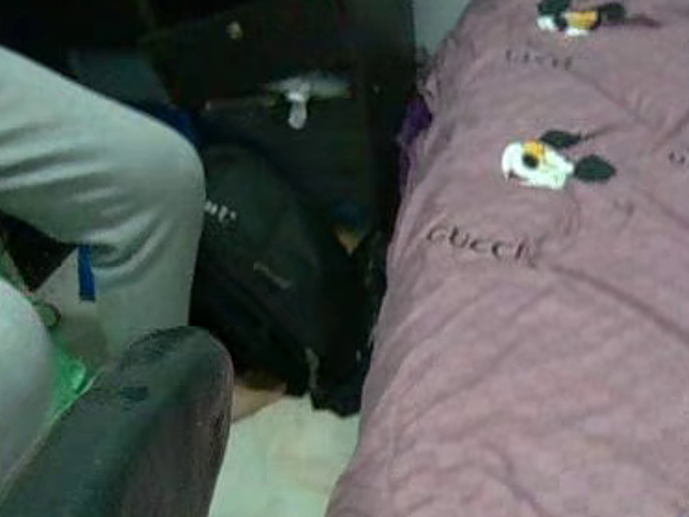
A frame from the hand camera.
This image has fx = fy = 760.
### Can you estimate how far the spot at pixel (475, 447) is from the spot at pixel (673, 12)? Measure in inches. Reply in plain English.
My estimate is 31.7 in.

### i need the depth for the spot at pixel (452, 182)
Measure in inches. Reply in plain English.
It's roughly 31.8 in from the lens.

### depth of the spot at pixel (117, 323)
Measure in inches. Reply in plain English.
That's 37.3 in.

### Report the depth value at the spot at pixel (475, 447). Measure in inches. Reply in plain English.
I'd estimate 20.0 in.

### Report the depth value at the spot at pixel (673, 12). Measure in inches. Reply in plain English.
Roughly 41.0 in from the viewpoint.

